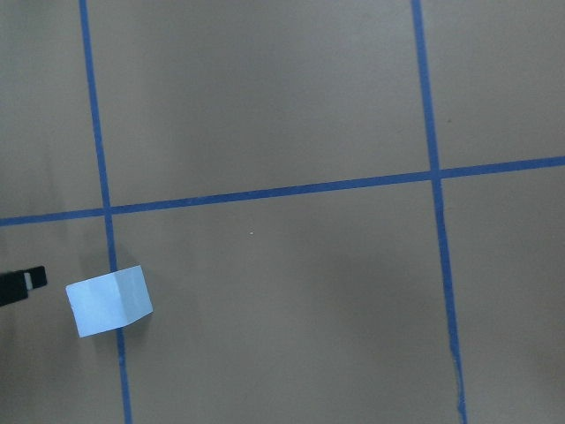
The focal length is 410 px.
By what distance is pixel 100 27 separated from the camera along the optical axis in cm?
50.5

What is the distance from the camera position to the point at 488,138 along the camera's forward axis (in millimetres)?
437

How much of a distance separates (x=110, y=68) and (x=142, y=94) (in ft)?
0.177

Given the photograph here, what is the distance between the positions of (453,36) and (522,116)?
11.3 centimetres

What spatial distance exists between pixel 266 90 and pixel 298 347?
0.300 metres

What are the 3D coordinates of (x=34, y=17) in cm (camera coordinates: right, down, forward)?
(-31.7, -24.7, 51.8)

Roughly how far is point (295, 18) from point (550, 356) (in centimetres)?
46.4

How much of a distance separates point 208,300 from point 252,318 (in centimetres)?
5.6

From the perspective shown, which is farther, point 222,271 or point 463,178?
point 222,271

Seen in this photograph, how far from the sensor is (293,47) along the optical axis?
469 millimetres

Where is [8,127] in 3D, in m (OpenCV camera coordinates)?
(-0.355, -0.107, 0.525)

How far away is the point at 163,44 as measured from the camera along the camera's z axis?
1.616ft

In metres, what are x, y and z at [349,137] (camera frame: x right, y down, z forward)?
(0.075, -0.083, 0.460)

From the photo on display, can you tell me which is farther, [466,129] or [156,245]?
[156,245]

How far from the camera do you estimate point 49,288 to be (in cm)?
51.6

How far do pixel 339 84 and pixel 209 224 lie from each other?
8.71 inches

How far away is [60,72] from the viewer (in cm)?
51.3

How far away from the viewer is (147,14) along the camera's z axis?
1.626 feet

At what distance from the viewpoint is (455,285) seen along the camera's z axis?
444mm

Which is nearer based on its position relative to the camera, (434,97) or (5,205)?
(434,97)

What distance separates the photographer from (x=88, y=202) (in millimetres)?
508
